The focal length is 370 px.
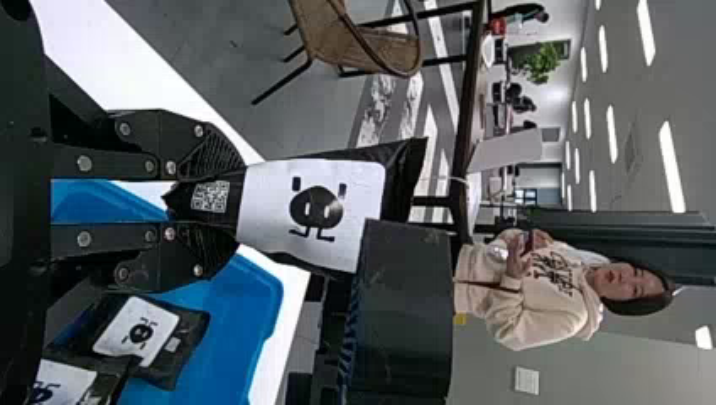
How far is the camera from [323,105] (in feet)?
7.423

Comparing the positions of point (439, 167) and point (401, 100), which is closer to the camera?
point (401, 100)

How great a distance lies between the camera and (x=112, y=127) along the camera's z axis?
0.119 m

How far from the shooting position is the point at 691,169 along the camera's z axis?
154.86 inches

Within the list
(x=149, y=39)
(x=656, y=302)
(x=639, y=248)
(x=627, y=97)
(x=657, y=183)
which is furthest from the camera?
(x=627, y=97)

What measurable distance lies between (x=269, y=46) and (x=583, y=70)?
7396mm

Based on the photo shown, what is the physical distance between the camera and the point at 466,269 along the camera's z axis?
154.6cm

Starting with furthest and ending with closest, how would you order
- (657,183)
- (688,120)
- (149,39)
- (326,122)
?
(657,183) > (688,120) > (326,122) > (149,39)

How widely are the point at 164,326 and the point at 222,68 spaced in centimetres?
136.8

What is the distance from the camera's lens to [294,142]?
6.546 feet

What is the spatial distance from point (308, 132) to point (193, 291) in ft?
5.652

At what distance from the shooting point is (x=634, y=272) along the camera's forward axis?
1410 millimetres

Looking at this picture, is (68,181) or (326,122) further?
(326,122)

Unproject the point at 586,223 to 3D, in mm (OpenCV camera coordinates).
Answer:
(1086, 108, 1728)

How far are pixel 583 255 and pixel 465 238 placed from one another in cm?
54.5

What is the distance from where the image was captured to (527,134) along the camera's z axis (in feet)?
4.531

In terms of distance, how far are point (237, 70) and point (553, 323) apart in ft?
5.426

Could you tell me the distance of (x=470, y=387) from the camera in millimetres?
2130

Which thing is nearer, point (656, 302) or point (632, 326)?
point (656, 302)

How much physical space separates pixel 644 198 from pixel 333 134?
5039 mm

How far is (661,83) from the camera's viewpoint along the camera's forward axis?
4637 mm

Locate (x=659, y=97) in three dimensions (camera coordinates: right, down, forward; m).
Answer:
(3.878, -1.344, 4.665)

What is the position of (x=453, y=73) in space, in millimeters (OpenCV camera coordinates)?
(1555, -2096, 5974)
